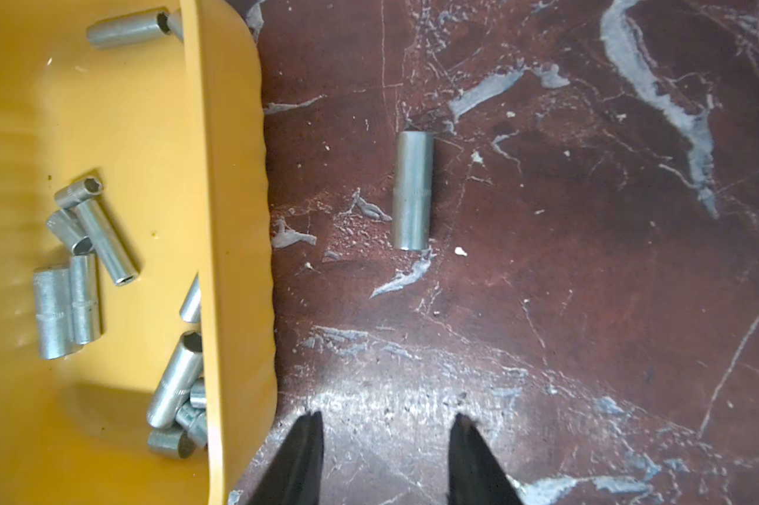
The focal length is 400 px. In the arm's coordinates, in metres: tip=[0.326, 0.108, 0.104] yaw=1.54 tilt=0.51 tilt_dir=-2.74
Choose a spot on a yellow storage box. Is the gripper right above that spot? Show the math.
Yellow storage box: pixel (9, 109)
Going straight down, the gripper lands at: (428, 324)
Gap right in the image ≈ -0.224 m
Gap up in the image ≈ 0.099 m
Image right, in the arm's axes = (cos(yaw), sin(yaw)) = (cos(1.54), sin(1.54)) = (0.031, 1.000)
Image up, in the arm's axes = (-sin(yaw), cos(yaw)) = (-1.000, 0.031)
Move = gap right * image right + gap up * image up = -0.224 * (0.031, 1.000) + 0.099 * (-1.000, 0.031) = (-0.106, -0.221) m
Goal = tip + move = (0.326, 0.108) + (-0.106, -0.221) = (0.220, -0.113) m
Distance to move = sqrt((-0.106)^2 + (-0.221)^2) = 0.245 m
Lined up (within 0.02 m)? 0.245 >= 0.02, so no
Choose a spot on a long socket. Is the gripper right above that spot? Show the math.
Long socket: pixel (91, 214)
Going straight down, the gripper lands at: (428, 324)
Gap right in the image ≈ -0.183 m
Gap up in the image ≈ 0.046 m
Image right, in the arm's axes = (cos(yaw), sin(yaw)) = (cos(1.54), sin(1.54)) = (0.031, 1.000)
Image up, in the arm's axes = (-sin(yaw), cos(yaw)) = (-1.000, 0.031)
Move = gap right * image right + gap up * image up = -0.183 * (0.031, 1.000) + 0.046 * (-1.000, 0.031) = (-0.052, -0.182) m
Goal = tip + move = (0.326, 0.108) + (-0.052, -0.182) = (0.274, -0.074) m
Distance to move = sqrt((-0.052)^2 + (-0.182)^2) = 0.189 m
Lined up (within 0.02 m)? 0.189 >= 0.02, so no
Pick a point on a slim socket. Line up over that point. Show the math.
Slim socket: pixel (82, 263)
Going straight down, the gripper lands at: (428, 324)
Gap right in the image ≈ -0.190 m
Gap up in the image ≈ 0.021 m
Image right, in the arm's axes = (cos(yaw), sin(yaw)) = (cos(1.54), sin(1.54)) = (0.031, 1.000)
Image up, in the arm's axes = (-sin(yaw), cos(yaw)) = (-1.000, 0.031)
Move = gap right * image right + gap up * image up = -0.190 * (0.031, 1.000) + 0.021 * (-1.000, 0.031) = (-0.027, -0.189) m
Goal = tip + move = (0.326, 0.108) + (-0.027, -0.189) = (0.299, -0.081) m
Distance to move = sqrt((-0.027)^2 + (-0.189)^2) = 0.191 m
Lined up before the move (within 0.02 m)? 0.191 >= 0.02, so no
